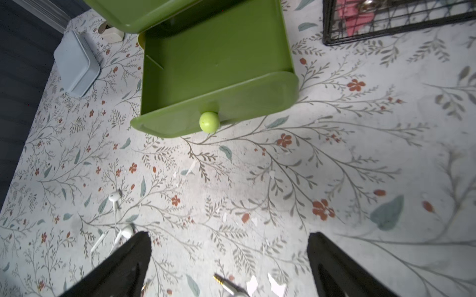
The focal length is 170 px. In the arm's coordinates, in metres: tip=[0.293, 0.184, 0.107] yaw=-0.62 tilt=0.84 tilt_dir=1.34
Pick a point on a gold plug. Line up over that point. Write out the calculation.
Gold plug: pixel (224, 281)
Spot straight below the gripper: (266, 222)
Offset right in the picture: about -0.049 m
Offset up in the picture: about -0.058 m
Picture right, in the arm's axes = (cos(yaw), sin(yaw)) = (cos(-0.62), sin(-0.62)) = (0.814, -0.581)
Picture up, in the arm's axes = (-sin(yaw), cos(yaw)) = (0.581, 0.814)
Move = offset right * picture right + offset up * picture up = -0.049 * (0.814, -0.581) + (-0.058) * (0.581, 0.814) = (-0.074, -0.019) m
Target = tip + move = (0.293, 0.184) + (-0.074, -0.019) = (0.219, 0.165) m
Distance to move = sqrt((-0.074)^2 + (-0.019)^2) = 0.076 m
Lined up to begin with (within 0.02 m)? 0.076 >= 0.02, so no
